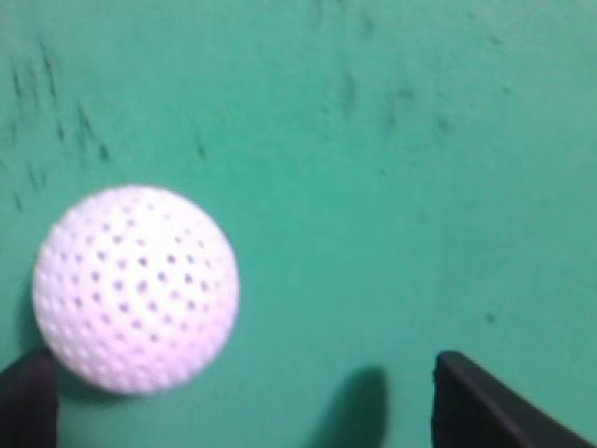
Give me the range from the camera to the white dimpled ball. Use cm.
~11cm
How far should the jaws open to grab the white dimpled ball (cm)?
~4cm
